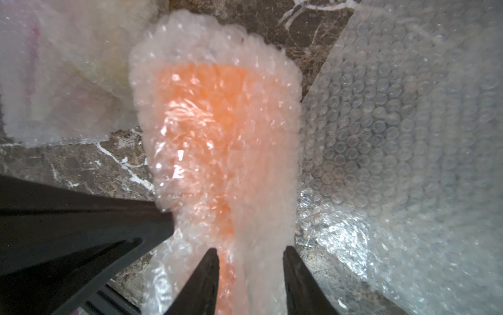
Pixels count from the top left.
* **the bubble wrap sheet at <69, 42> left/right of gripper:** Left.
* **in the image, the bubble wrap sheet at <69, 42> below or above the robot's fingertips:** Above.
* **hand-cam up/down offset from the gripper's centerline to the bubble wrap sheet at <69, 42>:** 10.0 centimetres up.
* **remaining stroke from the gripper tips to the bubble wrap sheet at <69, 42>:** 8.3 centimetres.
